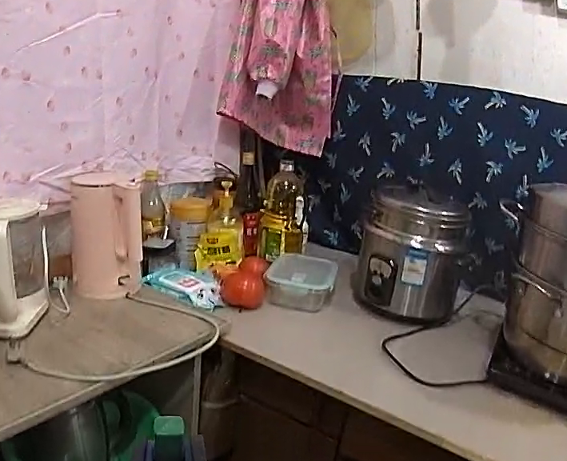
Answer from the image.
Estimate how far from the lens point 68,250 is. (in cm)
102.1 centimeters
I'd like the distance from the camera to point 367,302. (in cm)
108.8 centimeters
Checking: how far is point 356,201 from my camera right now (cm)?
141.5 centimeters
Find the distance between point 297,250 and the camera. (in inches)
51.0 inches
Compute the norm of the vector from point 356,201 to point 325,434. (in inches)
26.9 inches
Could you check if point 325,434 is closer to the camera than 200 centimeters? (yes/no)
Yes
